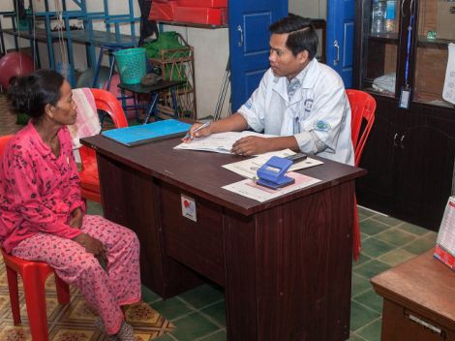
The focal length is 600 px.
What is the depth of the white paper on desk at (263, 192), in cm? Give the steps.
Endpoints: (236, 193), (321, 180)
True size ≈ 31.0 cm
Size in pixels = √((321 − 236)² + (193 − 180)²) = 86 px
Distance from the camera = focal length × true size / size in pixels = 600 × 31.0 / 86 = 216.3 cm
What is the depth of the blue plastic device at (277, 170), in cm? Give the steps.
Endpoints: (256, 179), (294, 179)
True size ≈ 13.7 cm
Size in pixels = 294 − 256 = 38 px
Distance from the camera = focal length × true size / size in pixels = 600 × 13.7 / 38 = 216.3 cm
